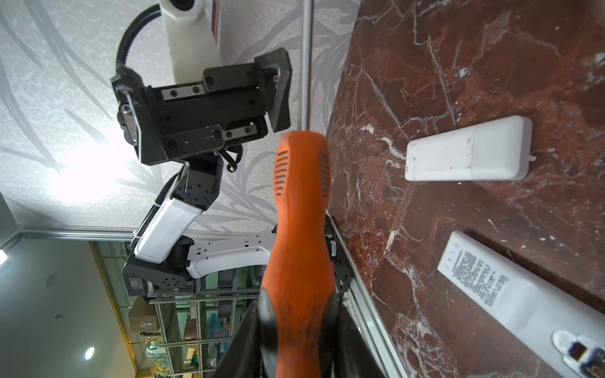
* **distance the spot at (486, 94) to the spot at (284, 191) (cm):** 28
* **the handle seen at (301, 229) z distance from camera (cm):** 7
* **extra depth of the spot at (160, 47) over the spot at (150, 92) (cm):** 35
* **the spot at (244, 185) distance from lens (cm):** 78
